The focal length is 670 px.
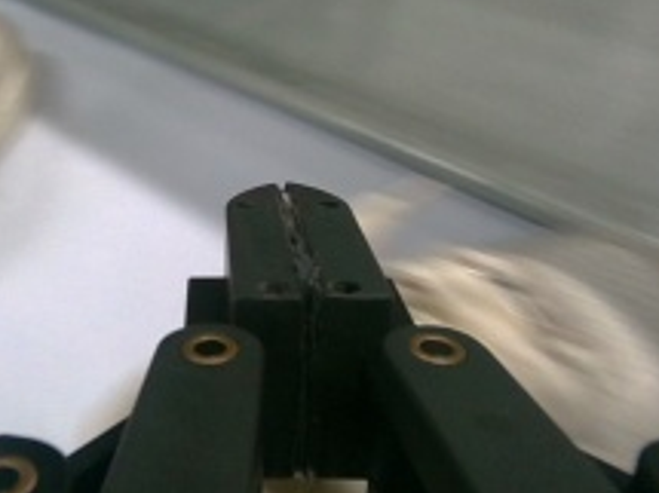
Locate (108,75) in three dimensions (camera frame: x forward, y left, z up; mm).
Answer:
(305, 106, 83)

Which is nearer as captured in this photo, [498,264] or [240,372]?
[240,372]

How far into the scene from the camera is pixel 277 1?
0.338 metres

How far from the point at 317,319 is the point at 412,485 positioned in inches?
0.77

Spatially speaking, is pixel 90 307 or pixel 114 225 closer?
pixel 90 307

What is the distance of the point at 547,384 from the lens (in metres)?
0.161

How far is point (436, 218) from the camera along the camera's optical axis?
0.244 meters

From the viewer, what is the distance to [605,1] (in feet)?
1.079

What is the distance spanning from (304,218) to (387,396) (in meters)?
0.032

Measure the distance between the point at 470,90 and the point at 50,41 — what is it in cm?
21.0

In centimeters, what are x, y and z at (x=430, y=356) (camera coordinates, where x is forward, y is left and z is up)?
(7.4, -1.0, -1.2)

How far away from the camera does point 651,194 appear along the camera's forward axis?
248 mm

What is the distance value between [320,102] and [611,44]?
13.1cm

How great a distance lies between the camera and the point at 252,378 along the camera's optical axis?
6.7 cm

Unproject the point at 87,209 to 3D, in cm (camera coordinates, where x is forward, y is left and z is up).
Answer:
(24.8, 9.4, 1.4)

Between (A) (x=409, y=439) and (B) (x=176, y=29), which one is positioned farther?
(B) (x=176, y=29)

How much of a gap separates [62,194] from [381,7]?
0.182 metres

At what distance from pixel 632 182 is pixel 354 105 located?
106 mm

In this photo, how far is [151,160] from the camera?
0.870 ft

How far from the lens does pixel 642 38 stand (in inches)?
12.15

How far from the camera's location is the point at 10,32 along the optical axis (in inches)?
10.63

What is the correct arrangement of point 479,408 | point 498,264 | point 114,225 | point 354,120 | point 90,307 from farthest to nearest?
point 354,120, point 114,225, point 90,307, point 498,264, point 479,408

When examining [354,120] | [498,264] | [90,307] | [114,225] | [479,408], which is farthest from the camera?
[354,120]
